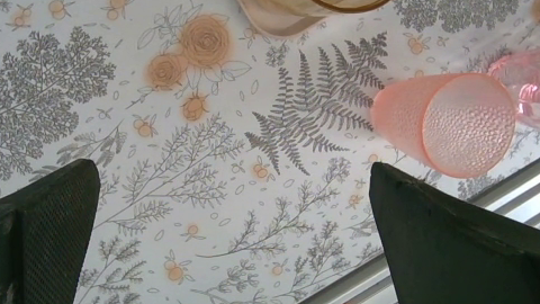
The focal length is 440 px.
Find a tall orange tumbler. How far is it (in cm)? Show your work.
Pixel: (451, 122)
Edge pixels: (374, 125), (514, 125)
Size in the image = 514 - 374 = 140 px
Physical size ≈ 10.7 cm
Distance = focal length * physical size / size in the image = 440 * 10.7 / 140 = 33.6 cm
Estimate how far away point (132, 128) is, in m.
0.370
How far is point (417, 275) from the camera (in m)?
0.109
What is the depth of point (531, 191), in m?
0.446
